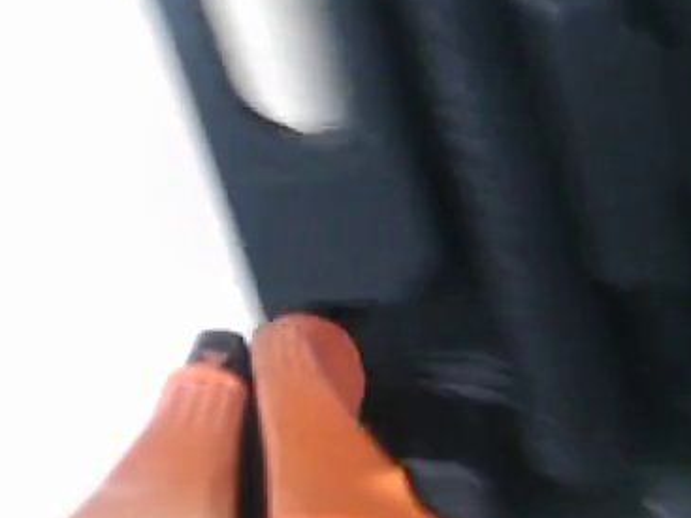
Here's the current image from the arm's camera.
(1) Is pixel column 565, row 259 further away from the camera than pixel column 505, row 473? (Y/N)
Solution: N
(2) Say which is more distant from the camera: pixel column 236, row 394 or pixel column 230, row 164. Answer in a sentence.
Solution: The more distant is pixel column 230, row 164.
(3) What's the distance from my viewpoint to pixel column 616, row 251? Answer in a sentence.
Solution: Pixel column 616, row 251 sits about 137 mm away.
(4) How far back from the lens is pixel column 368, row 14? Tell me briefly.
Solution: Depth: 131 mm.
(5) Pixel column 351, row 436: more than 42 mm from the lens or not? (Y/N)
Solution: Y
